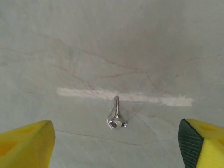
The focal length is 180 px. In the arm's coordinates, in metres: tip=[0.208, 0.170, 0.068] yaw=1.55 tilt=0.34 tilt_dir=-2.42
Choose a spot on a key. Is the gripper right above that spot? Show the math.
Key: pixel (115, 117)
Spot straight below the gripper: (132, 88)
Error right in the picture ~ -0.015 m
Error up in the picture ~ -0.028 m
Picture right, in the arm's axes = (cos(yaw), sin(yaw)) = (cos(1.55), sin(1.55)) = (0.021, 1.000)
Picture up, in the arm's axes = (-sin(yaw), cos(yaw)) = (-1.000, 0.021)
Move = error right * picture right + error up * picture up = -0.015 * (0.021, 1.000) + (-0.028) * (-1.000, 0.021) = (0.028, -0.016) m
New position = tip + move = (0.208, 0.170) + (0.028, -0.016) = (0.236, 0.154) m
Length of the move = sqrt(0.028**2 + (-0.016)**2) = 0.032 m
Lined up (within 0.02 m)? 0.032 >= 0.02, so no
